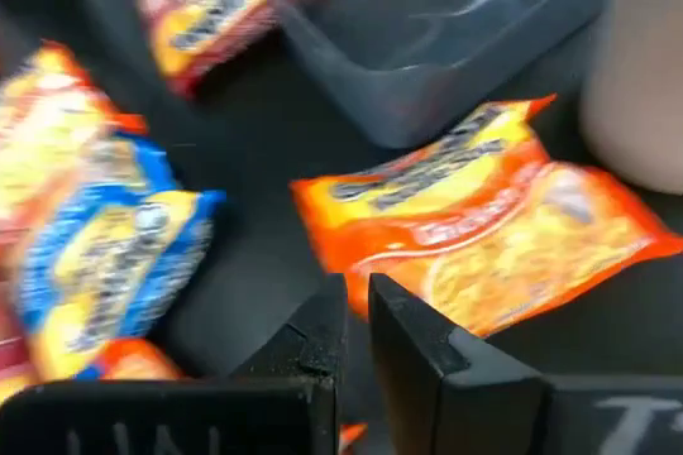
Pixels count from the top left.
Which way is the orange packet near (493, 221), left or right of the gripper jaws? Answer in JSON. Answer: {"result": "right"}
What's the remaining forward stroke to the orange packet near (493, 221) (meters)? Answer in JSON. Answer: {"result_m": 0.073}
